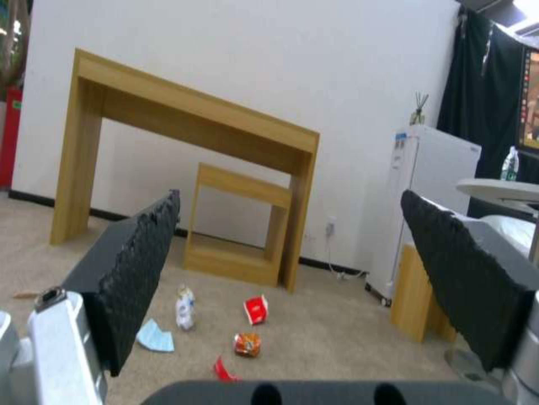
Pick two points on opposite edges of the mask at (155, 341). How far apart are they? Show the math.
Physical span ~ 7.7 cm
Opposite edges: (149, 350), (163, 330)
Span in the image = sqrt((163 - 149)**2 + (350 - 330)**2) = 24 px
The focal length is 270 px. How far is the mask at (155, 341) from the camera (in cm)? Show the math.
Depth = focal length * physical span / span in the image = 270 * 7.7 / 24 = 86.6 cm
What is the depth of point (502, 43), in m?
2.55
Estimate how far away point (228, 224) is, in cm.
214.2
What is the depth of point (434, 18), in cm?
238.6
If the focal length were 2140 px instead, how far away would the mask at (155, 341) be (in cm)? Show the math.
Depth = focal length * physical span / span in the image = 2140 * 7.7 / 24 = 686.6 cm
